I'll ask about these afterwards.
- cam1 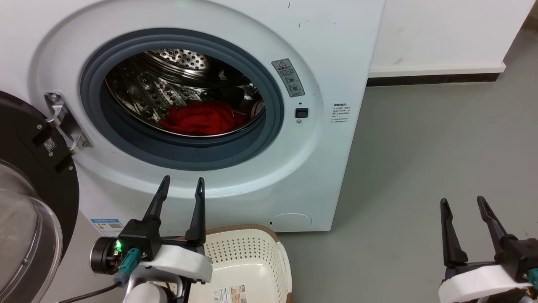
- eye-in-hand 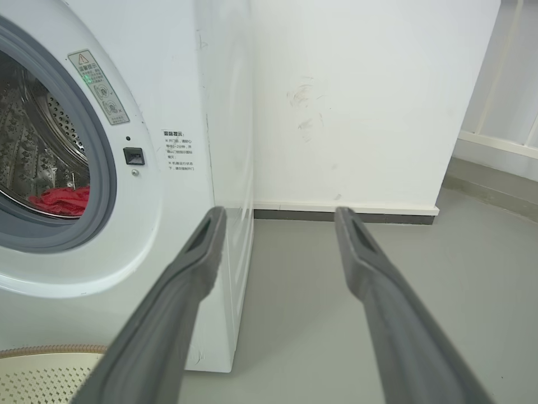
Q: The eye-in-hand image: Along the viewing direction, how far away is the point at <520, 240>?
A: 97.2 centimeters
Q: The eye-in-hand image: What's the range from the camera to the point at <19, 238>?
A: 43.7 centimeters
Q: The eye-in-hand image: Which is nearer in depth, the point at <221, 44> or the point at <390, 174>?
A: The point at <221, 44>
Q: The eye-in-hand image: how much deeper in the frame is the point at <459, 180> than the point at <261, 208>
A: 23.0 centimeters
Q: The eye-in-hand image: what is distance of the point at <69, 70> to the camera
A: 30.2 centimeters
